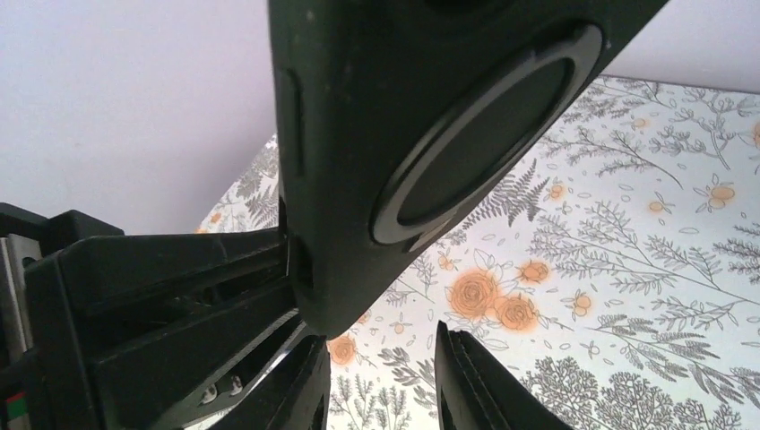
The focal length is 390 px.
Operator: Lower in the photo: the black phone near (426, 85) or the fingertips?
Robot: the fingertips
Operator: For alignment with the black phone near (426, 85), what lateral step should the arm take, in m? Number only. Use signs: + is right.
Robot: 0.004
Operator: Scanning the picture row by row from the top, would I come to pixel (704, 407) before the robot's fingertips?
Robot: no
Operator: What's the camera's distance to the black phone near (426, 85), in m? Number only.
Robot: 0.046
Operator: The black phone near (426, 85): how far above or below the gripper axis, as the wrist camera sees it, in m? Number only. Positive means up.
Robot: 0.066
